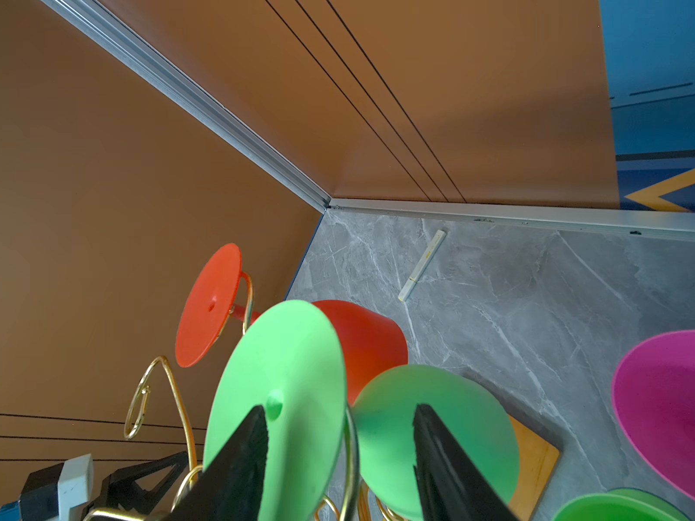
Query: i need the depth for the point at <204, 278>
Result: It's roughly 207 mm from the lens.
Query: How far away does the point at <600, 212> sit from the point where this was shot?
Result: 379 mm from the camera.
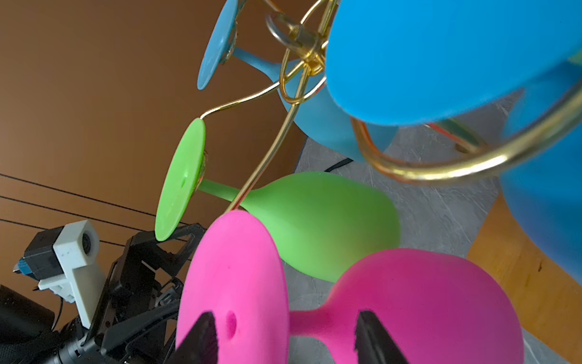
Query: i need the depth for the point at <347, 265>
Result: It's roughly 243 mm from the lens.
Query: How far away does the point at <75, 262> sit from the point where this was shot?
Result: 287 mm from the camera.
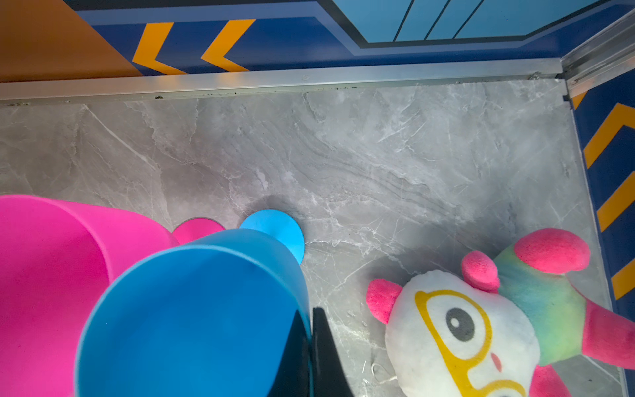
Query: i need the depth for the point at <536, 371>
Result: It's roughly 183 mm from the lens.
Query: How far away does the point at <58, 379> sit from the point where this was shot?
Result: 104 mm from the camera.
